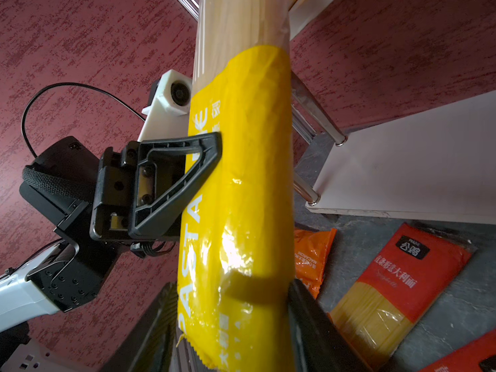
the orange bag located at (x=312, y=242) lateral offset relative to the gripper:
16.5 cm to the right
TCP approach offset of the orange bag located at (x=312, y=242):
26.6 cm
